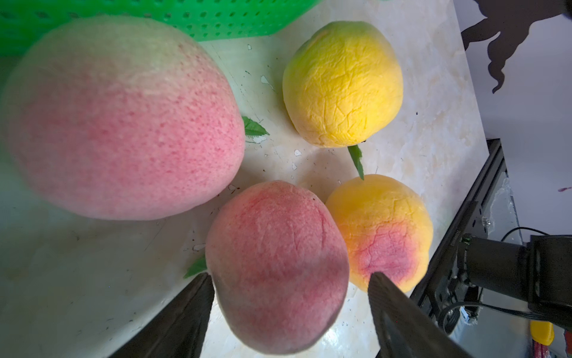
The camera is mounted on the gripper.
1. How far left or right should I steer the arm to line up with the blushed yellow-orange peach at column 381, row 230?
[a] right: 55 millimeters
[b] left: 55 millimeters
a
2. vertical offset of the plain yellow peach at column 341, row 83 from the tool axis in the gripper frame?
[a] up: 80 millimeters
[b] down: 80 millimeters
a
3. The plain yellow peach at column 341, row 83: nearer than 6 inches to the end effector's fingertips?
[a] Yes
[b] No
a
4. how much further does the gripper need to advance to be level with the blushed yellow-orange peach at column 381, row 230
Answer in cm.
2.9 centimeters
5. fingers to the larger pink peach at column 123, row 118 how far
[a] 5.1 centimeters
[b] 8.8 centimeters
b
